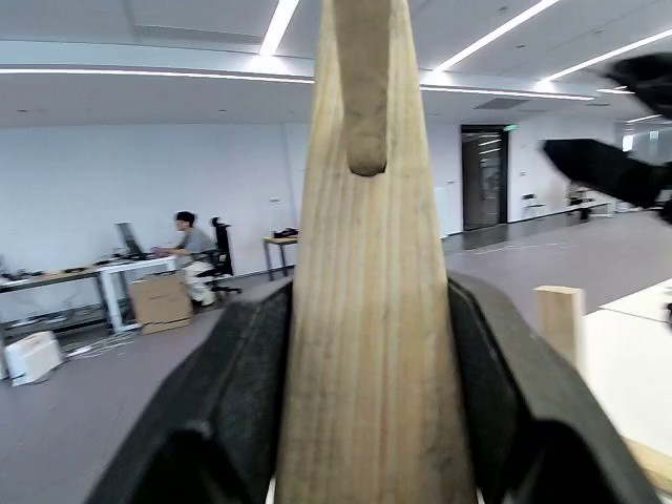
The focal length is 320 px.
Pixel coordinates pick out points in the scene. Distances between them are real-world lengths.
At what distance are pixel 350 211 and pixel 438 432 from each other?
55mm

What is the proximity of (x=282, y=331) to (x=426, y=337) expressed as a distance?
1.32 inches

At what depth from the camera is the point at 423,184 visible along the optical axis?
8.9 centimetres

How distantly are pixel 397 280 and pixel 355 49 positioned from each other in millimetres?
51

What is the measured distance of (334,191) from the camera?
8.7 centimetres

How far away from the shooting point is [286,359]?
0.247 feet

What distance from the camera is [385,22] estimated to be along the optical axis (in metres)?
0.062

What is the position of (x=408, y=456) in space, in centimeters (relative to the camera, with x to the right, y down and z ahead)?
(1.2, 3.9, 6.6)

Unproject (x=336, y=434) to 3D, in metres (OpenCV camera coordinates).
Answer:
(-0.003, 0.036, 0.068)

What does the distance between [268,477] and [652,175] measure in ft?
0.927

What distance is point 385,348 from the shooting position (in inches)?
2.85

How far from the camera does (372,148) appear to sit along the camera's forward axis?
0.081 metres

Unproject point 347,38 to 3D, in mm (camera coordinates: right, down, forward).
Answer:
(0, -47, 65)

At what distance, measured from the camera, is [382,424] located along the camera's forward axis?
68mm

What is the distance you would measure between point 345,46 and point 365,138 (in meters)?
0.019

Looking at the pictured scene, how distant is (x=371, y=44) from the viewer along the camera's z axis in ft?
0.213

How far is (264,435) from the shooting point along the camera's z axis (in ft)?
0.208

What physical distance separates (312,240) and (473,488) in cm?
6.5
